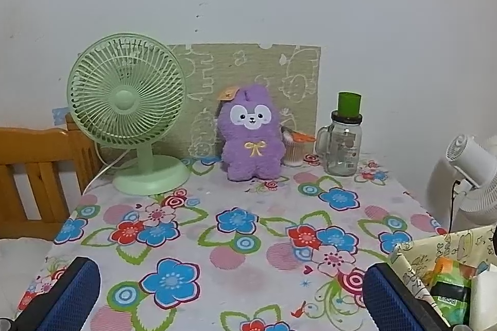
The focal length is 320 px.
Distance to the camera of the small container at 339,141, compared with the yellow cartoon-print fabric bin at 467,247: farther.
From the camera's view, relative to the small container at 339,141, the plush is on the left.
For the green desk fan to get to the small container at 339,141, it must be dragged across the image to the right.
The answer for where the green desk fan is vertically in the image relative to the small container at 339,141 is up.
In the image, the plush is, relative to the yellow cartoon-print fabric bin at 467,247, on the left.
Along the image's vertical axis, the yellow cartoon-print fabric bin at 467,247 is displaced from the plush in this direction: down.
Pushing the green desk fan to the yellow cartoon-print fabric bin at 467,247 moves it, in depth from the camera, closer
